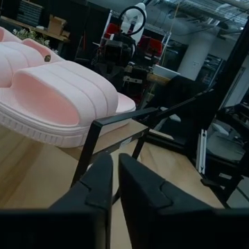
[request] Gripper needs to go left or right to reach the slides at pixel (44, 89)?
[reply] I'm going with left.
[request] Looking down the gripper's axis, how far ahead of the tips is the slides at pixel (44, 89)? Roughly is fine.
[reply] 104 mm forward.
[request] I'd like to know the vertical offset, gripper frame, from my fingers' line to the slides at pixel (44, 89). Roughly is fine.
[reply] Go 17 mm up.
